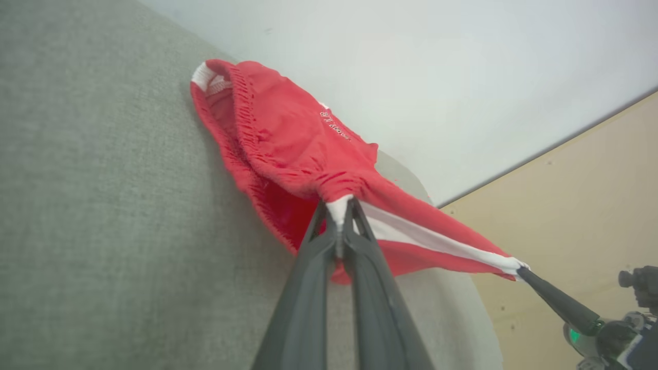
### Depth of the spot at (x=105, y=90) from the viewer?
13.9 cm.

### Would the spot at (x=159, y=160) be farther from the viewpoint than the spot at (x=133, y=329)? (yes/no)
Yes.

### what depth is the spot at (x=309, y=28) at
45.4 cm.

### Tell me which of the spot at (x=187, y=259) and the spot at (x=59, y=222) is more distant from the lens.
The spot at (x=187, y=259).

### How much distance separates the camera from the spot at (x=123, y=278)?
10.3 cm.

### What is the true 3D distance from the spot at (x=133, y=329) to the spot at (x=59, y=222)?
5.3 cm.

